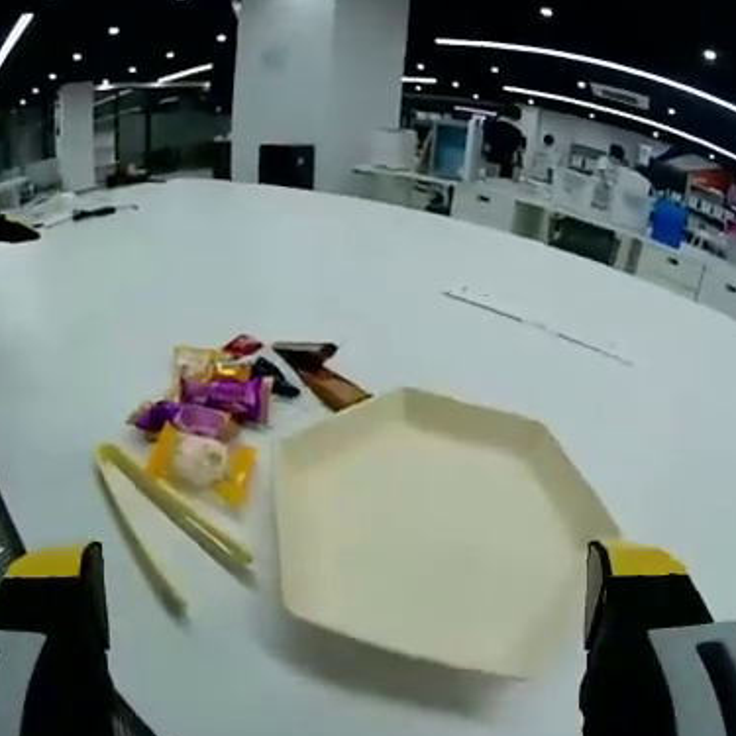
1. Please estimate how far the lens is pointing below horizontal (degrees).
approx. 31 deg
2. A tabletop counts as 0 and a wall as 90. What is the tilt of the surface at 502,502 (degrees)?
approx. 0 deg
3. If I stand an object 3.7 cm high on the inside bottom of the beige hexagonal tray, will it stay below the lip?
no
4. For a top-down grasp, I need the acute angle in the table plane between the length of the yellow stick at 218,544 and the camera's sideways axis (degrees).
approx. 28 deg
